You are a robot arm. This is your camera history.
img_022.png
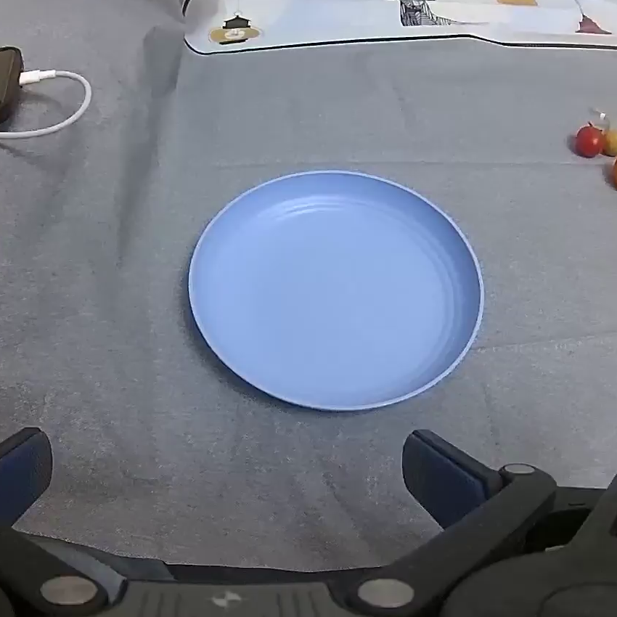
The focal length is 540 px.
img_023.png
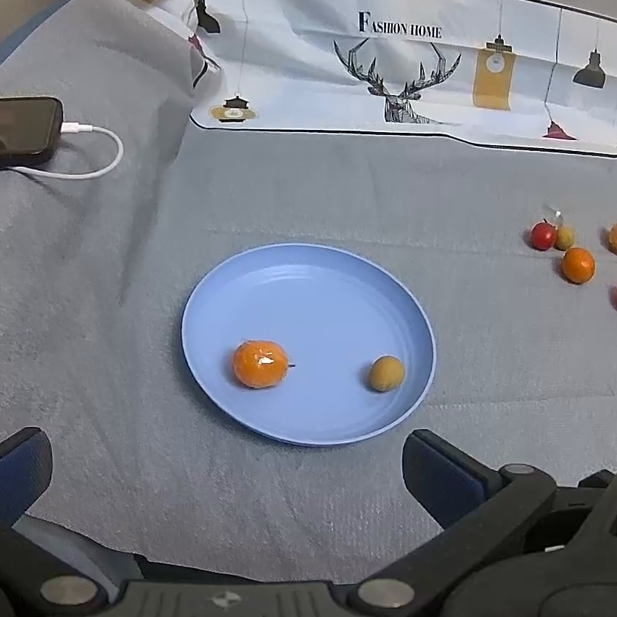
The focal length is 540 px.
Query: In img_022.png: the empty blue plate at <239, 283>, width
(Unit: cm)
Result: Best guess: 19.9 centimetres.
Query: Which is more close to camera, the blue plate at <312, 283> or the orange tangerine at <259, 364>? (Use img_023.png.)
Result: It's the orange tangerine.
